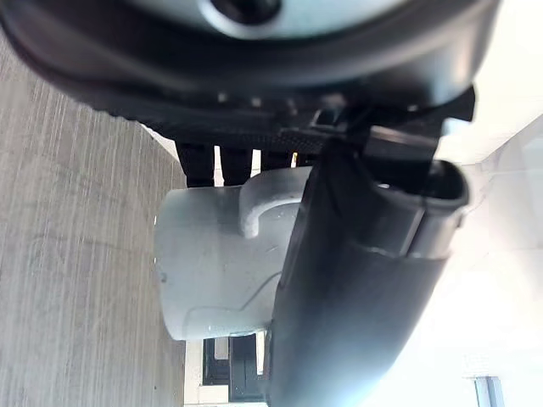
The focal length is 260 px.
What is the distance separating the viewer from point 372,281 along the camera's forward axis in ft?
0.181

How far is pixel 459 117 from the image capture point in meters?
0.053

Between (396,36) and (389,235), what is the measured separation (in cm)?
3.5

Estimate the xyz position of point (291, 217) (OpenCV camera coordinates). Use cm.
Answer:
(0.4, 0.2, 10.8)

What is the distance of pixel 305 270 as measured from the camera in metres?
0.062

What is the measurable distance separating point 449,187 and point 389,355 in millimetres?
42

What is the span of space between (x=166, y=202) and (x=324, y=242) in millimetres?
82

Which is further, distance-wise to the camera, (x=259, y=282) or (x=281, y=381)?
(x=259, y=282)

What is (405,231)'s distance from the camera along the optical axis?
0.165ft

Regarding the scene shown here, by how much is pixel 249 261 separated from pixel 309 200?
5.3 cm

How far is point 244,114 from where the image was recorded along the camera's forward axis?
0.053 meters

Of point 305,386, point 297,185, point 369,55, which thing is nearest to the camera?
point 369,55

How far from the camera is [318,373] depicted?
6.8 centimetres

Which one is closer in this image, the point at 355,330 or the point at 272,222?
the point at 355,330

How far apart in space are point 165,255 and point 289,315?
2.48 inches

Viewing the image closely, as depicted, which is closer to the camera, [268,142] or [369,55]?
[369,55]

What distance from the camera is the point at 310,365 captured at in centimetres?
6.8

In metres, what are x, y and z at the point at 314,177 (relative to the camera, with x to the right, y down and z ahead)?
(0.008, -0.009, 0.063)

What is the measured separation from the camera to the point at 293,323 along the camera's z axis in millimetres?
67

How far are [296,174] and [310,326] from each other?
0.059 meters

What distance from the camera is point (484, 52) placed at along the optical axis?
6.3 cm

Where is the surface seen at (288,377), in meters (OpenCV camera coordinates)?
(0.002, 0.046, 0.073)

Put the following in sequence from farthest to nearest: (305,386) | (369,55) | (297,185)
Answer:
(297,185), (305,386), (369,55)
